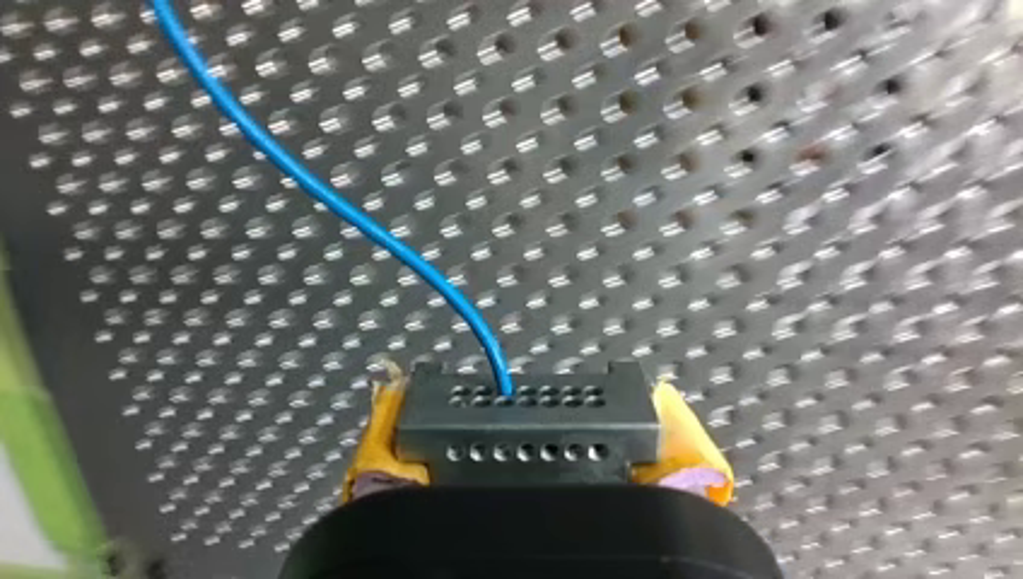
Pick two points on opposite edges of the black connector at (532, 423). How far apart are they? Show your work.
Real span ≈ 4.0 cm
Edges: (396, 423), (657, 423)
Apparent span = 657 - 396 = 261 px
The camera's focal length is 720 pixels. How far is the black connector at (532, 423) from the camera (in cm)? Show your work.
Depth = focal length * real span / apparent span = 720 * 4.0 / 261 = 11.0 cm
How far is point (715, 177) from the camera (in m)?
0.242
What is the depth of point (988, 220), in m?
0.231
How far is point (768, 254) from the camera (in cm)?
25.1
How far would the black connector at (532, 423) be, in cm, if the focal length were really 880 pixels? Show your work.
Depth = focal length * real span / apparent span = 880 * 4.0 / 261 = 13.5 cm
